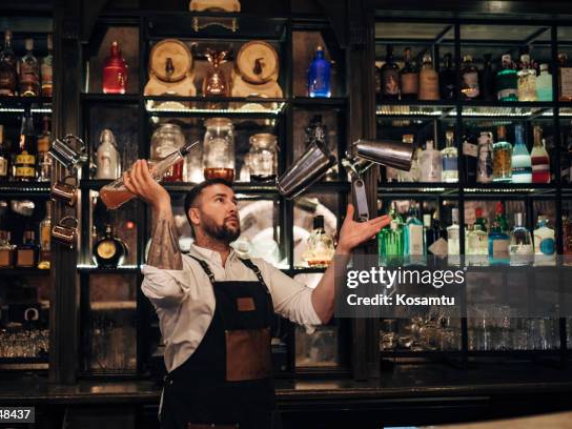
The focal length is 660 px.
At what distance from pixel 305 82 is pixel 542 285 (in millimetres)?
1665

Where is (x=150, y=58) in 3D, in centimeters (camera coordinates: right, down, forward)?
(-65, -75, 317)

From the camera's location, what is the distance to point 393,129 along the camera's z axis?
12.3 feet

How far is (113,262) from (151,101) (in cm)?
79

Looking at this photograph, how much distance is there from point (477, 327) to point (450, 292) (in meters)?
0.22

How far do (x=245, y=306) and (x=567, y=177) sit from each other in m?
2.04

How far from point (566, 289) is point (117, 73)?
2532 mm

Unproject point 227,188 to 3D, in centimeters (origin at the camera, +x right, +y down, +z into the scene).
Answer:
(-24, -11, 269)

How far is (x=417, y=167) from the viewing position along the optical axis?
11.4ft

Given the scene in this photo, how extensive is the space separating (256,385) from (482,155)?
1.80 m

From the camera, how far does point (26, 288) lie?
3.45m

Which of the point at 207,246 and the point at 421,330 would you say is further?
the point at 421,330

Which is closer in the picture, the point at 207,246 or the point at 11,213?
the point at 207,246

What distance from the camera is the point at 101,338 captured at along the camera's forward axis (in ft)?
10.6

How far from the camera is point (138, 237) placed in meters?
3.03

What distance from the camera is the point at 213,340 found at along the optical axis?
95.0 inches

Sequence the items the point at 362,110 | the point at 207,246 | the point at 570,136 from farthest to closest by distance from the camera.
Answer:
the point at 570,136
the point at 362,110
the point at 207,246

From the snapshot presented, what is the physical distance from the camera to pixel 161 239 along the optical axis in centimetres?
229

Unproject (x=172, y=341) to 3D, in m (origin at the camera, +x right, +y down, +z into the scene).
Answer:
(-0.42, 0.47, 2.46)

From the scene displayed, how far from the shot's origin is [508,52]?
3747mm

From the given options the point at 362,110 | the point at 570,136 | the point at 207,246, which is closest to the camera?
the point at 207,246

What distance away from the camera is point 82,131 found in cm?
320
